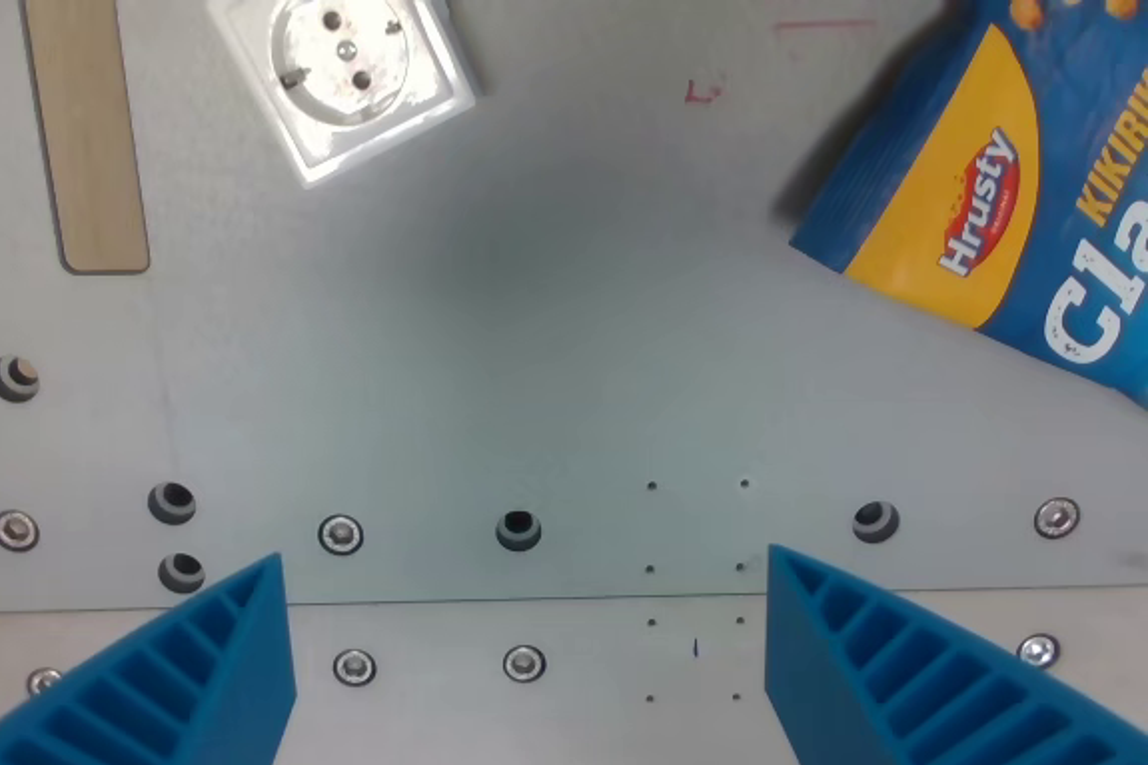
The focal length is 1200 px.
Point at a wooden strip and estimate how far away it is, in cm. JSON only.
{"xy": [82, 130], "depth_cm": 41.2}
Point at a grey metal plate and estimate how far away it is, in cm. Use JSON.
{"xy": [530, 320], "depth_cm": 43.9}
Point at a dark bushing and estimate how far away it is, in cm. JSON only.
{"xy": [518, 530], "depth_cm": 47.5}
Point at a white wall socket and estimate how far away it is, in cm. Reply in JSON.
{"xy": [342, 72], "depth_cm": 37.1}
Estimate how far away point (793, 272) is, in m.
0.435
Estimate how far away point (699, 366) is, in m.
0.447
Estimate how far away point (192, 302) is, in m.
0.434
